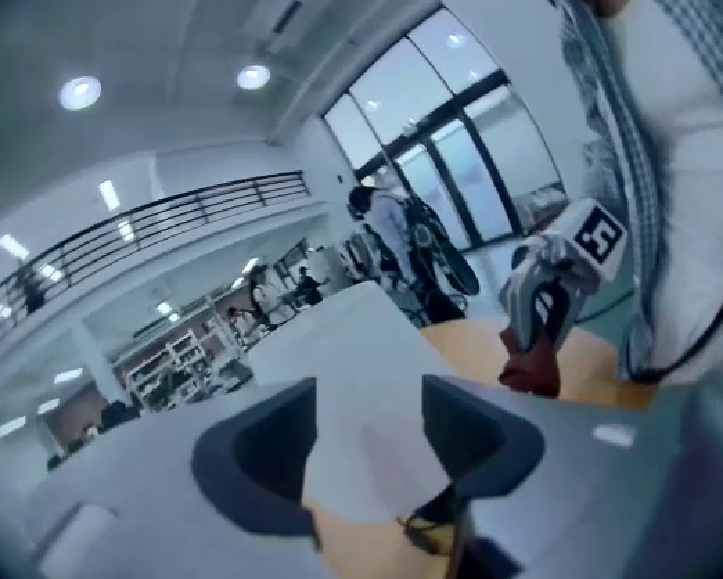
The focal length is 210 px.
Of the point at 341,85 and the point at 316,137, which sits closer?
the point at 341,85

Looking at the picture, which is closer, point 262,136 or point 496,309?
point 496,309

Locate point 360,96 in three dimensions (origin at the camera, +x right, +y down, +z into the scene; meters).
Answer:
(-0.017, -3.630, 3.015)

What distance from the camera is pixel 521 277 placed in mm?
220

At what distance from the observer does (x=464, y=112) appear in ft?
7.66

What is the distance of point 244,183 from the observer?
3486 mm

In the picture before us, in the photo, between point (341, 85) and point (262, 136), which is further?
point (262, 136)

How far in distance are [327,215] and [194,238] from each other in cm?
286.4

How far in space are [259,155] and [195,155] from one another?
1357 mm

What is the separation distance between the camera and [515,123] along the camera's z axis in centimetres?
202.0

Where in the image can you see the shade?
[358,370]

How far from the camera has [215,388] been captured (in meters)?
1.22

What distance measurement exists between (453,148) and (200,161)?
4.54 meters

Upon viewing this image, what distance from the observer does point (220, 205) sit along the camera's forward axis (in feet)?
10.41

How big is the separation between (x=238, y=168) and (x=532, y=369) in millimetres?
4919

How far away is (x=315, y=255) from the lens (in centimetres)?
476.1

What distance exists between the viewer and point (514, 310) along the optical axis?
22.5cm

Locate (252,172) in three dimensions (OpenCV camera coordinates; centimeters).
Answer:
(-225.9, -240.5, 364.6)
